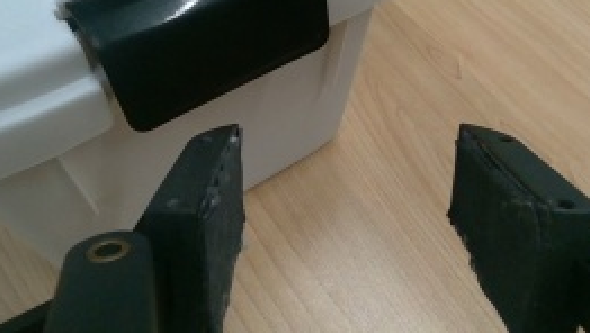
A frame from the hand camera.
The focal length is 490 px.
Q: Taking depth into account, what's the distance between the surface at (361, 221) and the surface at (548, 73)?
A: Close to 0.171 meters.
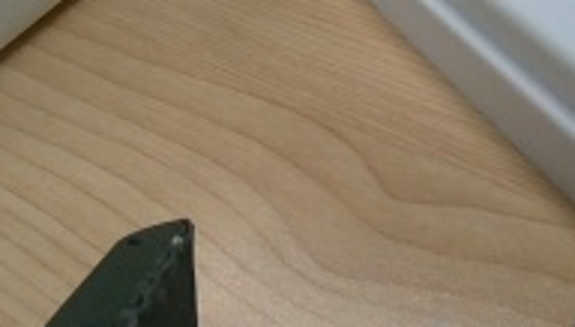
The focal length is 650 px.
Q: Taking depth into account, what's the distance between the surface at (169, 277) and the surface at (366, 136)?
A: Close to 0.094 meters.
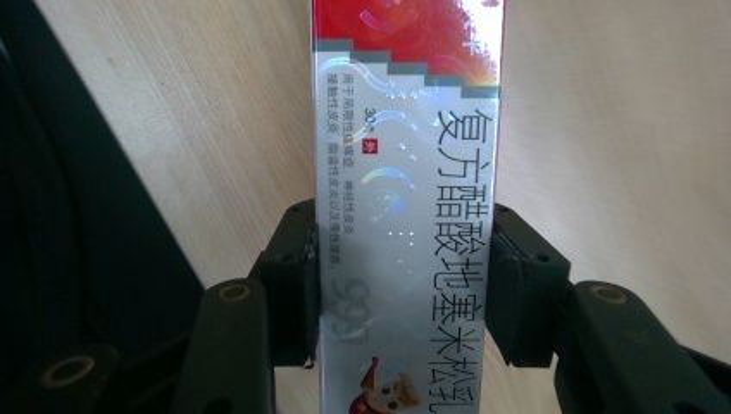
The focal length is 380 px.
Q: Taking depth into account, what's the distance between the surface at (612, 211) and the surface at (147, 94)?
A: Close to 0.186 meters.
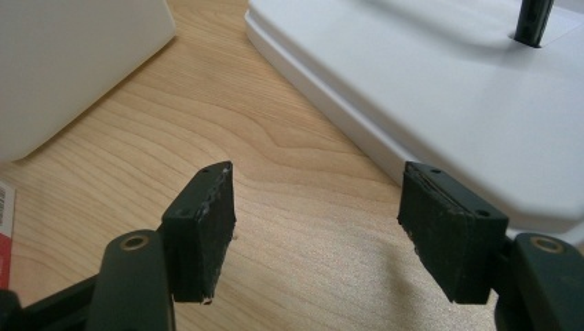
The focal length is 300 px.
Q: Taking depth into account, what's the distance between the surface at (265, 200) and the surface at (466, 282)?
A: Close to 0.094 meters.
